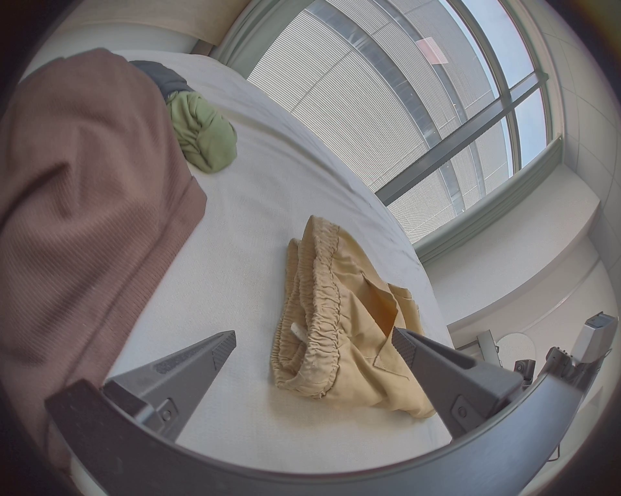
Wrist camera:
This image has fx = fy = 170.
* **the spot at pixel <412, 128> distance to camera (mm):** 955
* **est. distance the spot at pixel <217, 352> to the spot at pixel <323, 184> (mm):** 406
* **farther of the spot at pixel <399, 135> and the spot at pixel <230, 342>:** spot at pixel <399, 135>
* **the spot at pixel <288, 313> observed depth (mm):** 132
